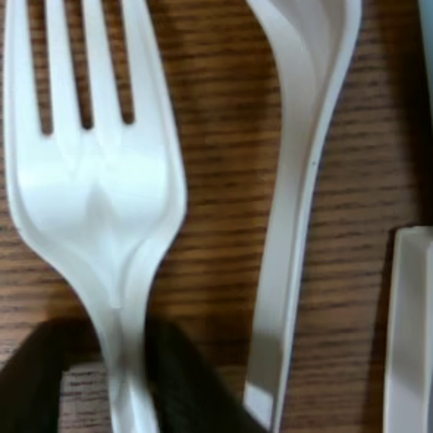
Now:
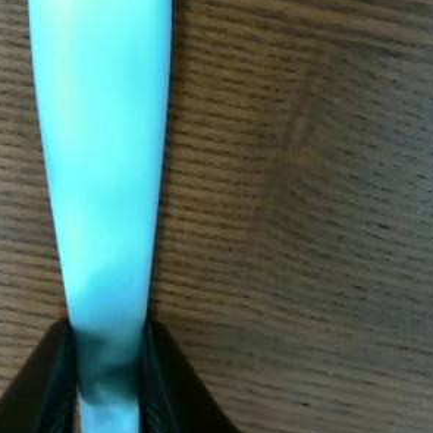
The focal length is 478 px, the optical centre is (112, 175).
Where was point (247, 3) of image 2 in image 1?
out of view
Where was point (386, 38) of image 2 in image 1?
out of view
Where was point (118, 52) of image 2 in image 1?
out of view
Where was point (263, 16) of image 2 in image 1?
out of view
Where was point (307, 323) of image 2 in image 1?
out of view
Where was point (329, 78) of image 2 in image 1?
out of view
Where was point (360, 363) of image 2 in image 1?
out of view
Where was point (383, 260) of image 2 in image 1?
out of view
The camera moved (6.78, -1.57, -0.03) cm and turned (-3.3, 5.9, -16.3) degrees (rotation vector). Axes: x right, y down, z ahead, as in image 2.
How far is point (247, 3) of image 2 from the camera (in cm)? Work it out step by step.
Match in image 1: out of view, so can't triangulate
Depth ~ 8.0 cm
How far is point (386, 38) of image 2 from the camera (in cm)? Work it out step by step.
Match in image 1: out of view, so can't triangulate
Depth ~ 8.2 cm
